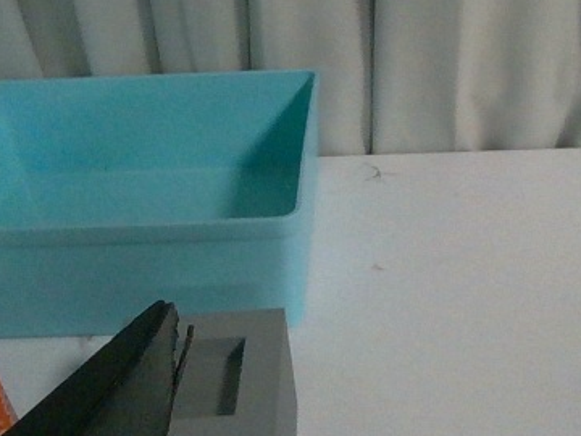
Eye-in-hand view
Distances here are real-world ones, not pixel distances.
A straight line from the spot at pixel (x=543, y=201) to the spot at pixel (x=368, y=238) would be 16.6 cm long.
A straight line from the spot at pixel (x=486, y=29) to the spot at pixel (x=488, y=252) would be 20.6 cm long.
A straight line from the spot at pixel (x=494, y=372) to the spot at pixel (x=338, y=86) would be 30.8 cm long.
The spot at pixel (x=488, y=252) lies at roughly 51.3 cm from the camera.
